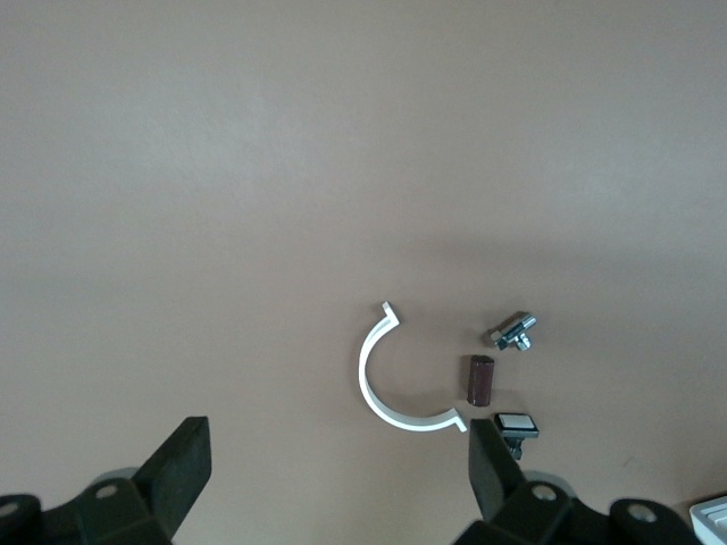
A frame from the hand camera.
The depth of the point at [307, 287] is 56.2 centimeters.
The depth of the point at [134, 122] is 52.2 centimeters.
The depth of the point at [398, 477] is 61.4 centimeters.
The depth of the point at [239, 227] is 54.7 centimeters.
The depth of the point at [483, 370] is 56.2 centimeters.
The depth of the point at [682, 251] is 55.5 centimeters.
